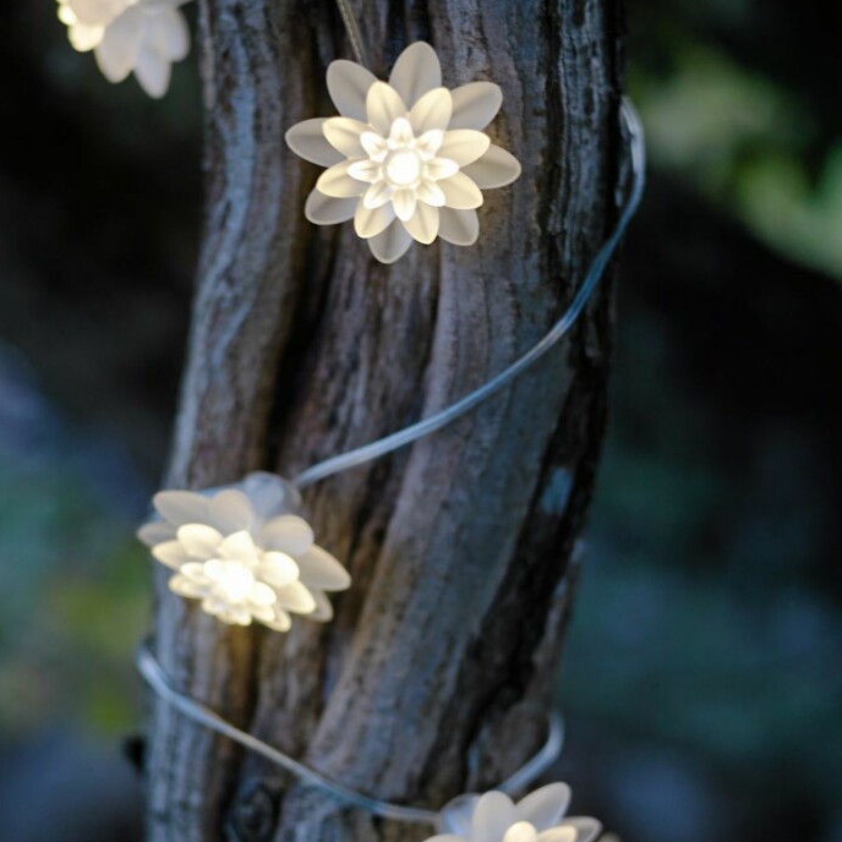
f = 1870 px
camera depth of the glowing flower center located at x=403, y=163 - 34.2 centimeters.
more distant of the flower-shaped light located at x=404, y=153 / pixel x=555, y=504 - Pixel x=555, y=504.
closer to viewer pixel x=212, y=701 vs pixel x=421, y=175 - Pixel x=421, y=175.
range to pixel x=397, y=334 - 39.2 centimeters.
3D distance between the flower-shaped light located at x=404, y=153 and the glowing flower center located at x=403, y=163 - 0.2 centimeters.
